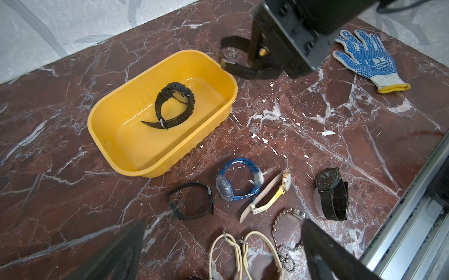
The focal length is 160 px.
- If the blue watch at pixel <239, 179> were exchanged with the black watch at pixel <331, 194>, would the blue watch at pixel <239, 179> have to travel rightward in the camera's view?
- Yes.
- To push the cream-and-gold watch at pixel <274, 194> toward the gripper, which side of it should your hand go on, right or left, as seen from the camera?
- Right.
- If someone looked at this image through the back of the sheet, on which side of the blue watch at pixel <239, 179> would they see the black watch at pixel <331, 194>, right or left?
- Left.
